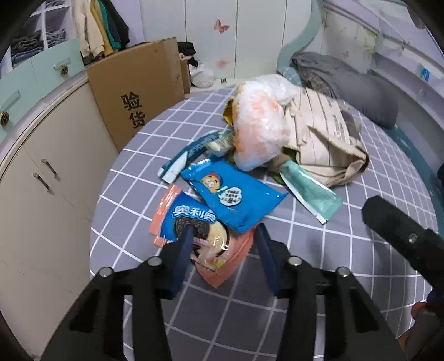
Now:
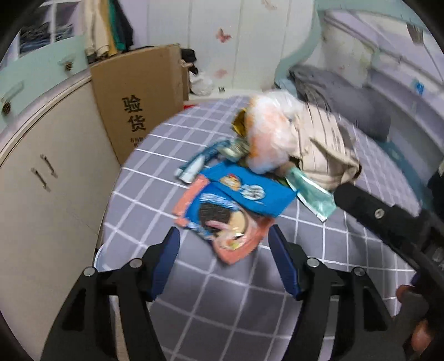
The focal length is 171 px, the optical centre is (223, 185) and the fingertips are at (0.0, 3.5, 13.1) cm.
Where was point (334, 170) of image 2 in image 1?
[337, 162]
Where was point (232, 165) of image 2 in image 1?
[219, 160]
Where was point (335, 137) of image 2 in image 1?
[338, 125]
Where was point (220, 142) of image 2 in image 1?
[207, 136]
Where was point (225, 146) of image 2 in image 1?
[212, 139]
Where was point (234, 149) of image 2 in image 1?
[221, 143]
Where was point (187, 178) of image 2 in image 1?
[169, 178]
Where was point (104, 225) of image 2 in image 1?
[91, 229]
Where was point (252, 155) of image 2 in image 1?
[236, 149]
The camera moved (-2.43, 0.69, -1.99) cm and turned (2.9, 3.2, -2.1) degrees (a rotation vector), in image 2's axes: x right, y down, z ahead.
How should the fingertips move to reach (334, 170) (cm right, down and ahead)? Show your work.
Same point in image 1: (337, 162)
Lens distortion: too large to triangulate
Estimated depth ≈ 19.0 cm
Right of the camera ≈ 14.6 cm
Down from the camera ≈ -2.0 cm
Offset = (right, down, depth) − fingertips = (14.6, -2.0, 19.0) − (0.0, 3.5, 13.1) = (14.6, -5.5, 5.9) cm
Between the fingers? no
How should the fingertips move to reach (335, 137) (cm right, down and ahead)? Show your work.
Same point in image 1: (338, 125)
Lens distortion: large, but it mostly cancels out here
With the camera's turn undone = (338, 125) rotated by (-2.9, -3.2, 2.1) degrees = (325, 140)
Disparity in x = 325 − 335 = -10 px
Pixels from centre = 325 − 223 = 102 px
Depth = (focal length × move right − pixels from centre × move ahead) ÷ disparity = (171 × (-2.43) − 102 × (-1.99)) ÷ (-10) = (-415.53 − (-202.98)) ÷ (-10) = -212.55 ÷ (-10) = 21.3 cm
Right of the camera ≈ 17.2 cm
Down from the camera ≈ -7.3 cm
Offset = (right, down, depth) − fingertips = (17.2, -7.3, 21.3) − (0.0, 3.5, 13.1) = (17.2, -10.8, 8.2) cm
Between the fingers? no
